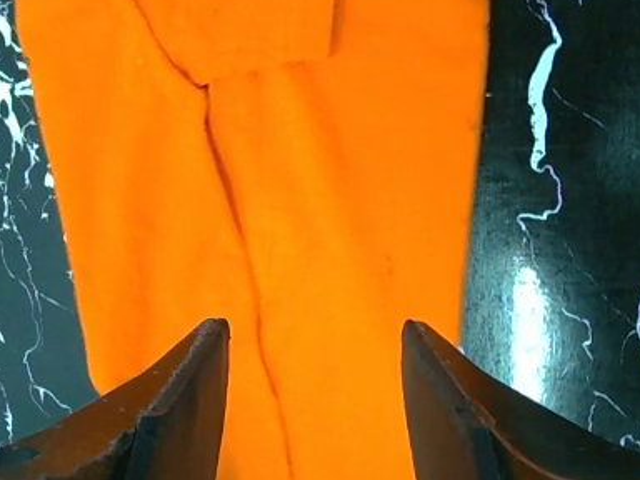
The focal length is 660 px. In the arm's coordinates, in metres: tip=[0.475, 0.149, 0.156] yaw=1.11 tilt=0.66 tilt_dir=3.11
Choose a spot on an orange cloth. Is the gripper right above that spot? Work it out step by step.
Orange cloth: at (252, 19)
Spot straight below the gripper: (415, 210)
Gap right in the image ≈ -0.066 m
Gap up in the image ≈ 0.078 m
Image right, in the arm's axes = (cos(yaw), sin(yaw)) = (cos(1.11), sin(1.11)) = (0.445, 0.896)
Image up, in the arm's axes = (-sin(yaw), cos(yaw)) = (-0.896, 0.445)
Move = gap right * image right + gap up * image up = -0.066 * (0.445, 0.896) + 0.078 * (-0.896, 0.445) = (-0.099, -0.024) m
Target = tip + move = (0.475, 0.149) + (-0.099, -0.024) = (0.376, 0.125) m
Length of the move = sqrt((-0.099)^2 + (-0.024)^2) = 0.102 m
Lined up (within 0.02 m)? 0.102 >= 0.02, so no
